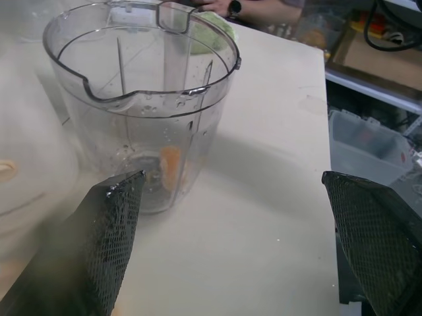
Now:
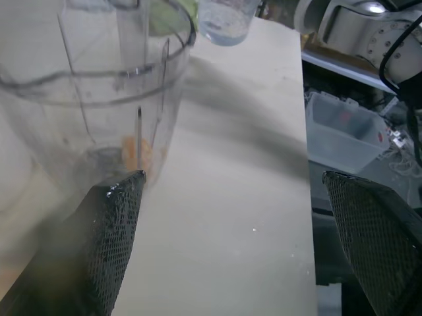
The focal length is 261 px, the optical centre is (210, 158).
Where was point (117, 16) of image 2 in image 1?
[165, 38]
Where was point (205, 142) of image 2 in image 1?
[232, 155]
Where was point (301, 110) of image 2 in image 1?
[325, 129]
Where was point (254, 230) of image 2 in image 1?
[278, 240]
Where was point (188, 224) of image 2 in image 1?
[216, 231]
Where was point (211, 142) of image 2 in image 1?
[238, 155]
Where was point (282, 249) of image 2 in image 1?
[305, 261]
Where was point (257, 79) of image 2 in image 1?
[282, 96]
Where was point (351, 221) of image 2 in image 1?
on the gripper
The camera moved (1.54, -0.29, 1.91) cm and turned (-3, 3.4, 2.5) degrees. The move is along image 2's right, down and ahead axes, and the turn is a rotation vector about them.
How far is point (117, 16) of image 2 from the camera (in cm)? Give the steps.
Same point in image 1: (165, 38)
Lens distortion: small
With the camera's turn undone = (165, 38) rotated by (3, -3.4, -2.5) degrees = (142, 22)
Shift in x = 142 - 117 = 25 px
Pixels from centre = 142 - 210 = -68 px
Depth = (focal length · move right - pixels from centre · move ahead) / shift = (261 · 1.54 - (-68) · 1.91) / 25 = (401.94 - (-129.88)) / 25 = 531.82 / 25 = 21.3 cm
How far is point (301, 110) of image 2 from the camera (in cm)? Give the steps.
Same point in image 1: (325, 129)
Lens distortion: small
With the camera's turn undone = (325, 129) rotated by (3, -3.4, -2.5) degrees = (306, 111)
Shift in x = 306 - 301 = 5 px, too small to triangulate
Depth by eye ≈ 43.9 cm
